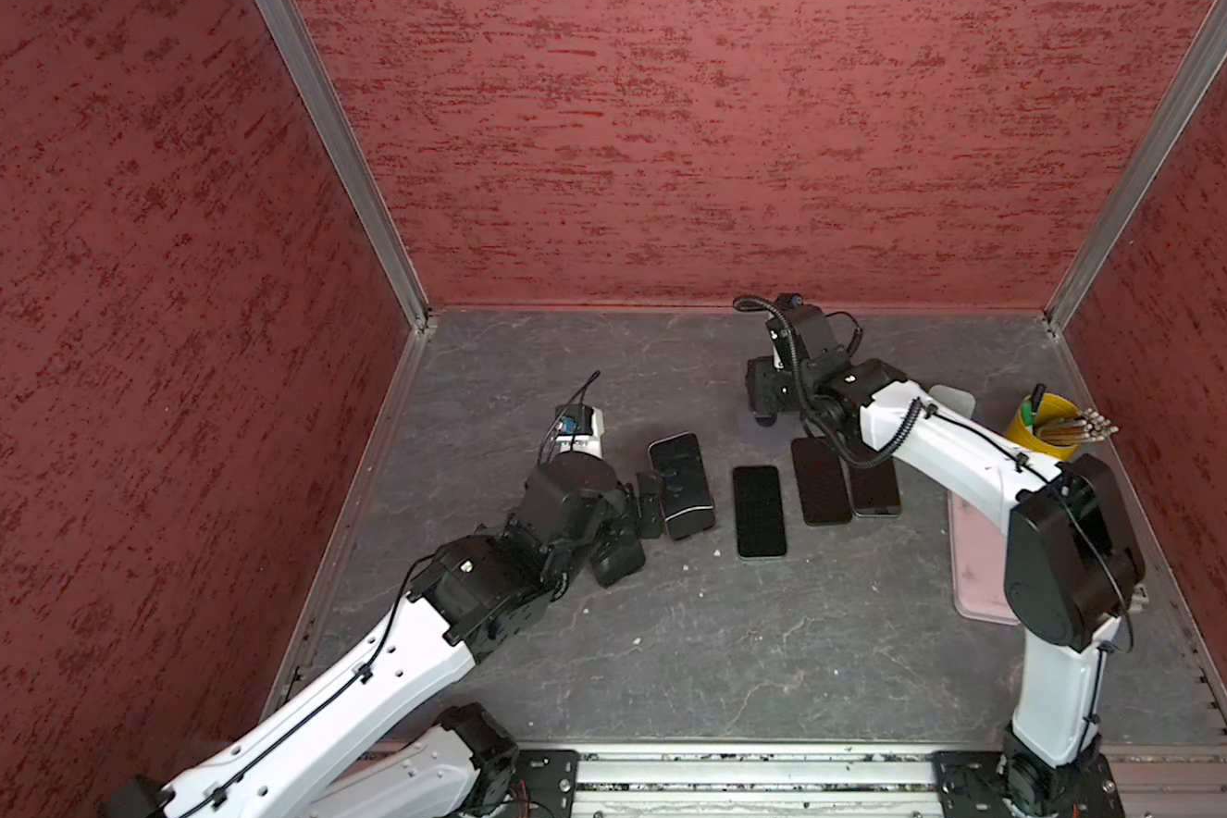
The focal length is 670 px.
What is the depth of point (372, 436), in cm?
111.7
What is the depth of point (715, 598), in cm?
89.8
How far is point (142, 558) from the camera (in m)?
0.667
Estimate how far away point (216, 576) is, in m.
0.764
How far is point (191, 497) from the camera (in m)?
0.723
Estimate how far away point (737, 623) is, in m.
0.879
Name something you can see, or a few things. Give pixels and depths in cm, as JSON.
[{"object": "black phone", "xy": [676, 467], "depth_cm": 90.5}]
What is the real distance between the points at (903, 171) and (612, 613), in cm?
77.5
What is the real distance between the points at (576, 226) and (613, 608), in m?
0.610
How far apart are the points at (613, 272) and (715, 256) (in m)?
0.186
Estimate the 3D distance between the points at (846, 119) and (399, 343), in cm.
86.3
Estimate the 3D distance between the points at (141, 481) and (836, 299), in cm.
102.5
